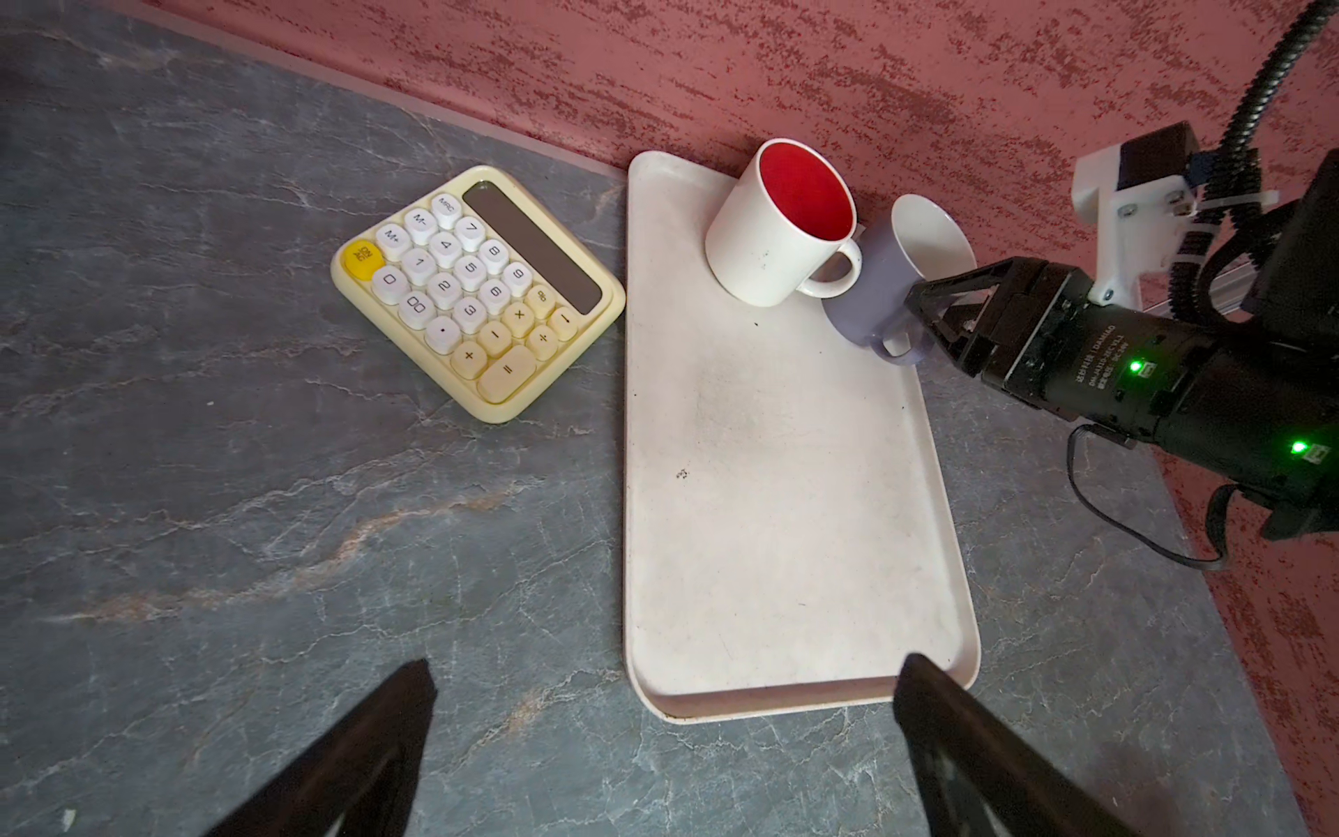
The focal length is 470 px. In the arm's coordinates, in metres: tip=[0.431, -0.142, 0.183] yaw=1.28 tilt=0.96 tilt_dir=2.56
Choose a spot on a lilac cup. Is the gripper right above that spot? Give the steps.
Lilac cup: pixel (875, 289)
Where the gripper would land: (529, 668)
Offset right in the picture ~ 0.227 m
Offset up in the picture ~ 0.242 m
Picture right, in the arm's axes = (cos(yaw), sin(yaw)) = (cos(1.28), sin(1.28)) = (0.287, 0.958)
Picture up, in the arm's axes = (-sin(yaw), cos(yaw)) = (-0.958, 0.287)
Move = offset right * picture right + offset up * picture up = 0.227 * (0.287, 0.958) + 0.242 * (-0.958, 0.287) = (-0.167, 0.287) m
Target = tip + move = (0.431, -0.142) + (-0.167, 0.287) = (0.264, 0.145) m
Distance to move = sqrt((-0.167)**2 + 0.287**2) = 0.332 m
Lined up (within 0.02 m)? 0.332 >= 0.02, so no
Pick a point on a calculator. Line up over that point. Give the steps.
Calculator: pixel (477, 289)
Where the gripper would land: (529, 668)
Offset right in the picture ~ -0.053 m
Offset up in the picture ~ 0.189 m
Picture right, in the arm's axes = (cos(yaw), sin(yaw)) = (cos(1.28), sin(1.28)) = (0.287, 0.958)
Picture up, in the arm's axes = (-sin(yaw), cos(yaw)) = (-0.958, 0.287)
Move = offset right * picture right + offset up * picture up = -0.053 * (0.287, 0.958) + 0.189 * (-0.958, 0.287) = (-0.196, 0.003) m
Target = tip + move = (0.431, -0.142) + (-0.196, 0.003) = (0.235, -0.139) m
Distance to move = sqrt((-0.196)**2 + 0.003**2) = 0.196 m
Already lined up (within 0.02 m)? 0.196 >= 0.02, so no
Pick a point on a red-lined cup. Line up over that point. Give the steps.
Red-lined cup: pixel (768, 245)
Where the gripper would land: (529, 668)
Offset right in the picture ~ 0.124 m
Offset up in the picture ~ 0.242 m
Picture right, in the arm's axes = (cos(yaw), sin(yaw)) = (cos(1.28), sin(1.28)) = (0.287, 0.958)
Picture up, in the arm's axes = (-sin(yaw), cos(yaw)) = (-0.958, 0.287)
Move = offset right * picture right + offset up * picture up = 0.124 * (0.287, 0.958) + 0.242 * (-0.958, 0.287) = (-0.196, 0.188) m
Target = tip + move = (0.431, -0.142) + (-0.196, 0.188) = (0.235, 0.046) m
Distance to move = sqrt((-0.196)**2 + 0.188**2) = 0.272 m
Already lined up (within 0.02 m)? 0.272 >= 0.02, so no
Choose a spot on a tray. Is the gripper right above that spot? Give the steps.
Tray: pixel (761, 508)
Where the gripper would land: (529, 668)
Offset right in the picture ~ 0.143 m
Offset up in the picture ~ 0.089 m
Picture right, in the arm's axes = (cos(yaw), sin(yaw)) = (cos(1.28), sin(1.28)) = (0.287, 0.958)
Picture up, in the arm's axes = (-sin(yaw), cos(yaw)) = (-0.958, 0.287)
Move = offset right * picture right + offset up * picture up = 0.143 * (0.287, 0.958) + 0.089 * (-0.958, 0.287) = (-0.044, 0.163) m
Target = tip + move = (0.431, -0.142) + (-0.044, 0.163) = (0.387, 0.021) m
Distance to move = sqrt((-0.044)**2 + 0.163**2) = 0.169 m
Lined up (within 0.02 m)? 0.169 >= 0.02, so no
